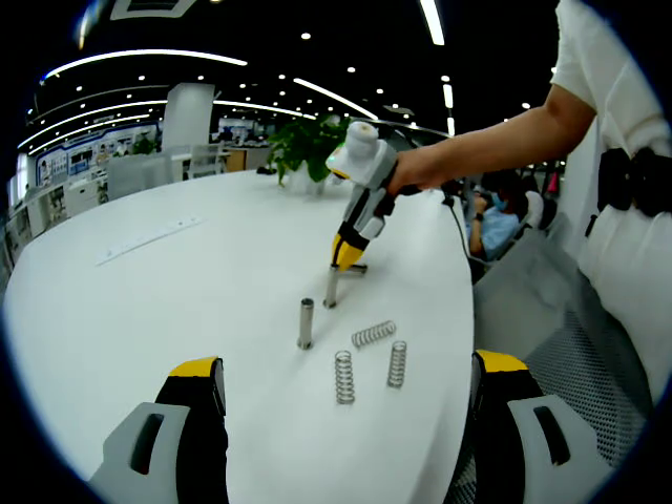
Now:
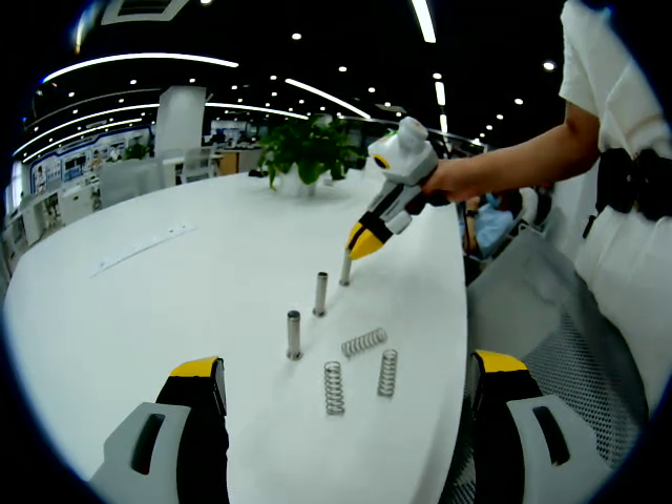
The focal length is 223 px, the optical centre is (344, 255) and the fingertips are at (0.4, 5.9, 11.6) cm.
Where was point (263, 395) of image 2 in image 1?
[271, 385]
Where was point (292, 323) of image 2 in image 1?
[305, 311]
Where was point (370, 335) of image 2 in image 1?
[379, 327]
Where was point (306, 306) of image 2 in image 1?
[316, 296]
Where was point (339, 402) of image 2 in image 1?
[349, 391]
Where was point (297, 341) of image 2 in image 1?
[309, 330]
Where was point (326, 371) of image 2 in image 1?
[336, 360]
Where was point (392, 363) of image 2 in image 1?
[401, 355]
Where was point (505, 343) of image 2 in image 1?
[509, 341]
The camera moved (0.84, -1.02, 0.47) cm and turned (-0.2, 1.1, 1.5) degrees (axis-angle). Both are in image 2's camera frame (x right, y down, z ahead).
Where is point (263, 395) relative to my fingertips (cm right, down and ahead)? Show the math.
Match in image 1: (271, 385)
Lens distortion: too large to triangulate
Depth by eye ≈ 16.4 cm
Right of the camera ≈ -7.4 cm
Down from the camera ≈ 12.7 cm
From the fingertips = (right, down, depth) − fingertips = (-7.4, 12.7, 16.4) − (0.4, 5.9, 11.6) = (-7.8, 6.8, 4.8) cm
Between the fingers? no
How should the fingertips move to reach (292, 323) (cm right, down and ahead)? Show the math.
Match in image 1: (305, 311)
Lens distortion: too large to triangulate
Depth by eye ≈ 18.3 cm
Right of the camera ≈ -4.5 cm
Down from the camera ≈ 5.9 cm
From the fingertips = (right, down, depth) − fingertips = (-4.5, 5.9, 18.3) − (0.4, 5.9, 11.6) = (-4.9, 0.0, 6.7) cm
Between the fingers? no
